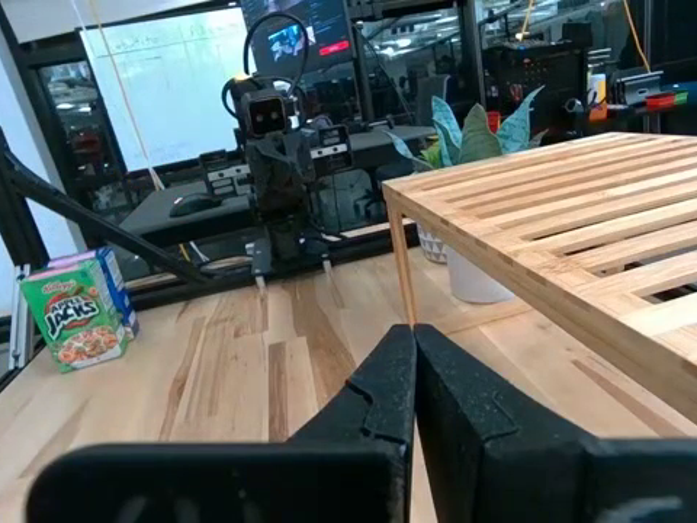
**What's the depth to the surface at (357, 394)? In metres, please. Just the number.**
0.07

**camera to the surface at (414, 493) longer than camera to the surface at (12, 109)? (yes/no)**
No.

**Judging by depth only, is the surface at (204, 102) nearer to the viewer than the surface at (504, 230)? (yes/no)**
No.

